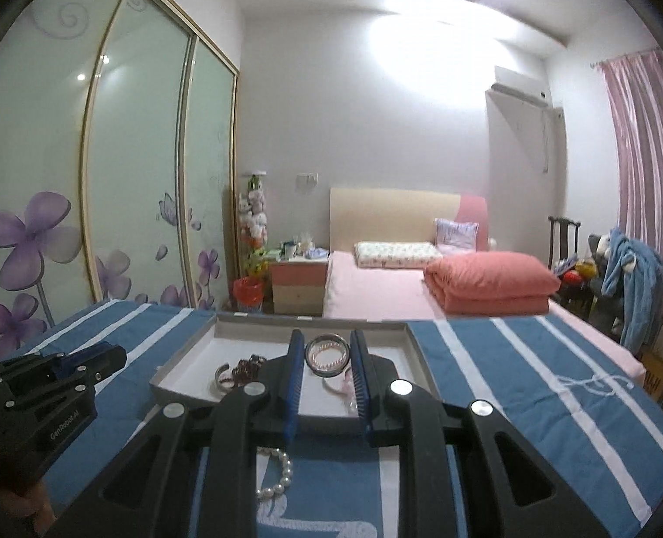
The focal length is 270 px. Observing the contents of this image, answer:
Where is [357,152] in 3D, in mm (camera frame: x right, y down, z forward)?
(224, -1006, 2151)

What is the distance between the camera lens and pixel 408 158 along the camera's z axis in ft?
7.037

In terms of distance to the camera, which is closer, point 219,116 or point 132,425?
point 132,425

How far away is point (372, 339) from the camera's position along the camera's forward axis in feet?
1.328

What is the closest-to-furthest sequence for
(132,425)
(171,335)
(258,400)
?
(258,400) < (132,425) < (171,335)

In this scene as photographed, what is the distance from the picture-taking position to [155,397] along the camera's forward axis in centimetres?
23.4

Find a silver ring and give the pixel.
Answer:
[327,354]

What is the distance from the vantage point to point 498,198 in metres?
2.182

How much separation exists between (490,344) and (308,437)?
0.333 meters

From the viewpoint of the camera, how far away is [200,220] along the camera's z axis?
1.692 metres

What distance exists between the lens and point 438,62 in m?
1.866

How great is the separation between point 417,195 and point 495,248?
36.25 inches

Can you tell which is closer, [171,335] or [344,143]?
[171,335]

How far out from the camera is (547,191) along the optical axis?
6.973 ft

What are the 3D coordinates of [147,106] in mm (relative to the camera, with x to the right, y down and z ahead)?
(-957, -856, 954)

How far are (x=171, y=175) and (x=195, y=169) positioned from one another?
26.9 centimetres

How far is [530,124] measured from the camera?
1.956 m

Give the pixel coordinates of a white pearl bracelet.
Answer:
[280, 472]

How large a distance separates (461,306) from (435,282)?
30.1 cm
